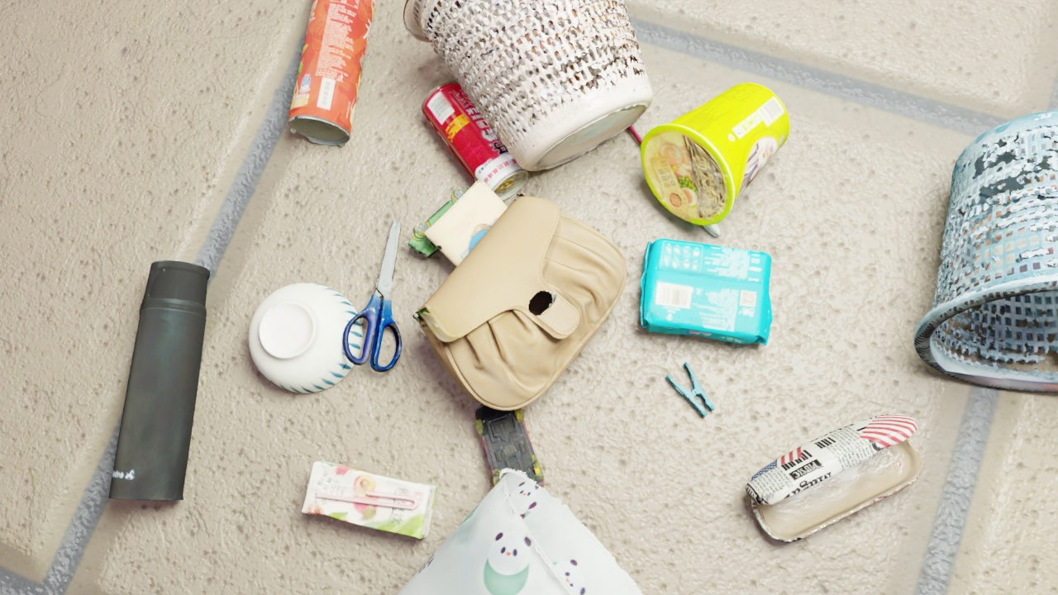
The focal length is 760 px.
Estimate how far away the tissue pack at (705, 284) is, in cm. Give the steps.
Edge pixels: (640, 291), (769, 291)
True span ≈ 12.9 cm
Span in the image = 769 − 640 = 129 px
Depth = focal length × true span ÷ span in the image = 760 × 12.9 ÷ 129 = 76.0 cm
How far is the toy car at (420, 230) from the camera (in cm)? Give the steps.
Edge pixels: (457, 189), (426, 258)
True span ≈ 8.0 cm
Span in the image = √((457 − 426)² + (258 − 189)²) = 76 px
Depth = focal length × true span ÷ span in the image = 760 × 8.0 ÷ 76 = 80.0 cm
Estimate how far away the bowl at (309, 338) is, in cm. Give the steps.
Edge pixels: (302, 283), (302, 393)
True span ≈ 11.4 cm
Span in the image = 393 − 283 = 110 px
Depth = focal length × true span ÷ span in the image = 760 × 11.4 ÷ 110 = 78.8 cm
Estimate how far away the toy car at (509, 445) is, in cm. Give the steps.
Edge pixels: (477, 408), (543, 483)
True span ≈ 9.8 cm
Span in the image = √((543 − 477)² + (483 − 408)²) = 100 px
Depth = focal length × true span ÷ span in the image = 760 × 9.8 ÷ 100 = 74.5 cm
